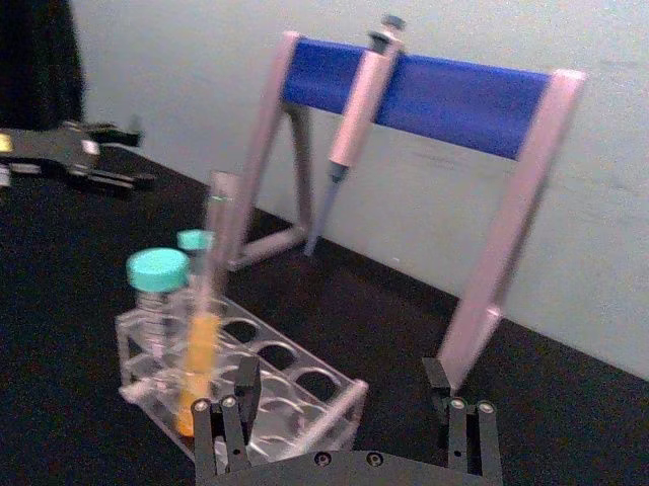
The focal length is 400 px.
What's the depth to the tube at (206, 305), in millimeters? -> 256 millimeters
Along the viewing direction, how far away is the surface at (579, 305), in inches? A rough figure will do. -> 17 inches
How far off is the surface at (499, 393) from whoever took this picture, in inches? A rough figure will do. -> 14 inches
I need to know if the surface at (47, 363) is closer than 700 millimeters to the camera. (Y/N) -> Y
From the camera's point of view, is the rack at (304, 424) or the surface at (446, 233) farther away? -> the surface at (446, 233)
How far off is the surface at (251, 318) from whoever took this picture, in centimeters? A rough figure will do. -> 30 centimeters
